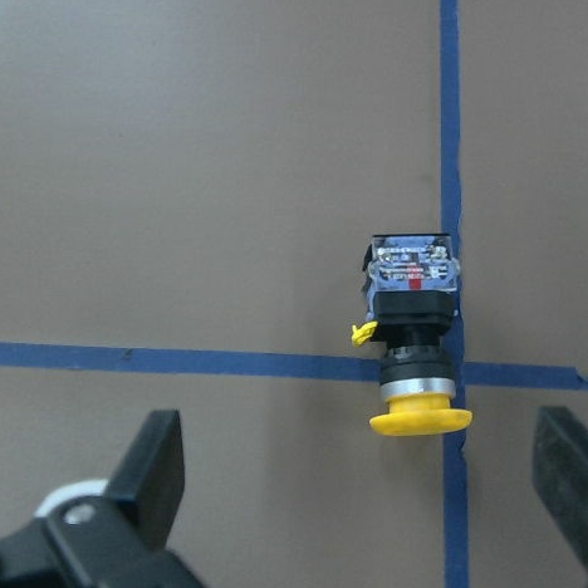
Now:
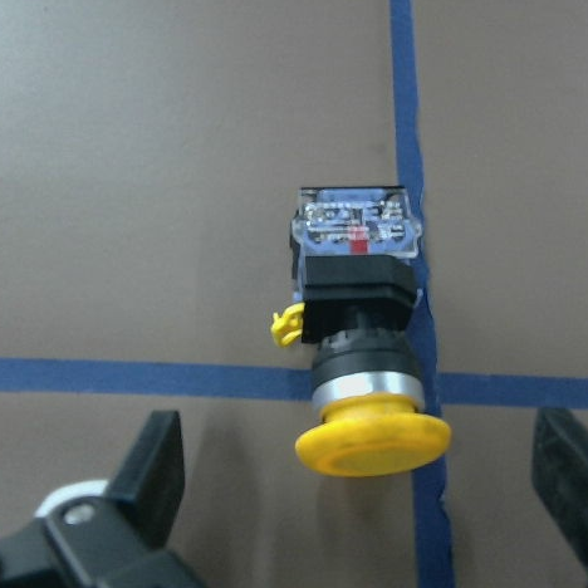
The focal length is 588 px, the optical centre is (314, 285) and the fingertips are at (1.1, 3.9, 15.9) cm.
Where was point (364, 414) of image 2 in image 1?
[418, 406]
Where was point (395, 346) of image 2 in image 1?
[439, 358]
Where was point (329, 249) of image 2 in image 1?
[394, 285]
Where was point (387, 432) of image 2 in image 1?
[432, 420]
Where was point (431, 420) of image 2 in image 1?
[461, 411]
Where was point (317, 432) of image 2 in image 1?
[386, 417]
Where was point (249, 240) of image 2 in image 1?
[329, 258]
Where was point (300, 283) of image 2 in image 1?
[372, 306]
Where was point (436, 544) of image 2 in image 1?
[456, 479]
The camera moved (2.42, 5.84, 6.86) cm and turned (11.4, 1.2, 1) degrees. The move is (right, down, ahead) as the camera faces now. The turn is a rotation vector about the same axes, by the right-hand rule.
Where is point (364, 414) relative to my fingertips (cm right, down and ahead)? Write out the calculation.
Match in image 1: (418, 406)
Lens distortion: small
Corrected for the turn = (418, 406) rotated by (-11.4, -1.2, -1) degrees = (415, 532)
Disparity in y = 532 - 414 = 118 px
Pixels from centre = 532 - 285 = 247 px
Depth = (focal length * move down - pixels from centre * move ahead) / disparity = (588 * 5.84 - 247 * 6.86) / 118 = (3433.92 - 1694.42) / 118 = 1739.5 / 118 = 14.7 cm
Right of the camera = (x - centre x) * depth / focal length = (364 - 314) * 14.7 / 588 = 1.2 cm
Down from the camera = (y - centre y) * depth / focal length = (414 - 285) * 14.7 / 588 = 3.2 cm
Offset = (right, down, depth) - fingertips = (1.2, 3.2, 14.7) - (1.1, 3.9, 15.9) = (0.1, -0.7, -1.2) cm
Between the fingers? yes
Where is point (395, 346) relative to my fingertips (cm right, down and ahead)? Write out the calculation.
Match in image 1: (439, 358)
Lens distortion: small
Corrected for the turn = (439, 358) rotated by (-11.4, -1.2, -1) degrees = (434, 479)
Disparity in y = 479 - 346 = 133 px
Pixels from centre = 479 - 285 = 194 px
Depth = (focal length * move down - pixels from centre * move ahead) / disparity = (588 * 5.84 - 194 * 6.86) / 133 = (3433.92 - 1330.84) / 133 = 2103.08 / 133 = 15.8 cm
Right of the camera = (x - centre x) * depth / focal length = (395 - 314) * 15.8 / 588 = 2.2 cm
Down from the camera = (y - centre y) * depth / focal length = (346 - 285) * 15.8 / 588 = 1.6 cm
Offset = (right, down, depth) - fingertips = (2.2, 1.6, 15.8) - (1.1, 3.9, 15.9) = (1.1, -2.3, -0.1) cm
Between the fingers? no
